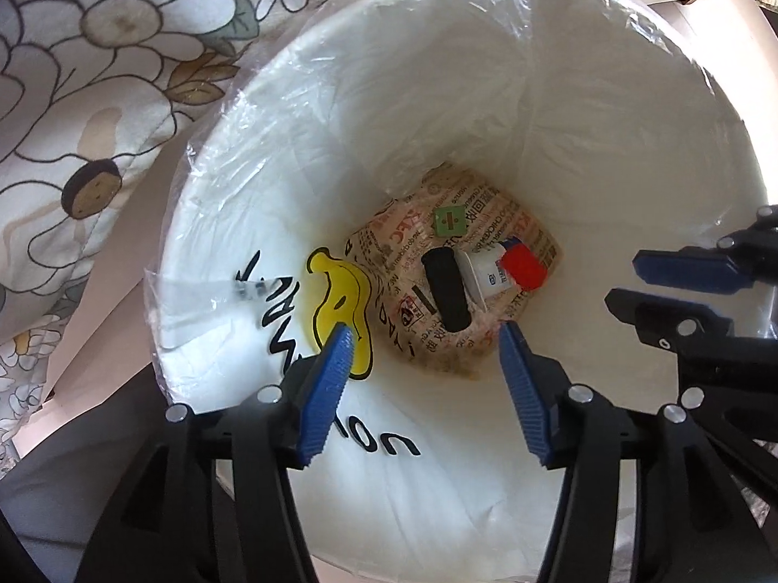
Input: How long is the black cylinder seen at (447, 288) physically?
a) 0.09 metres b) 0.32 metres c) 0.18 metres d) 0.60 metres
Output: a
Input: Measured side to side, is the black cylinder seen at (447, 288) larger than 0.07 metres?
a) Yes b) No
Output: b
Input: Depth estimate for the printed paper bag seen at (480, 213), please.
a) 0.36 metres b) 0.16 metres
Output: a
Input: Which one is deeper in the image, the black cylinder seen at (447, 288) or the white plastic-lined trash bin seen at (273, 115)?
a) the black cylinder b) the white plastic-lined trash bin
Output: a
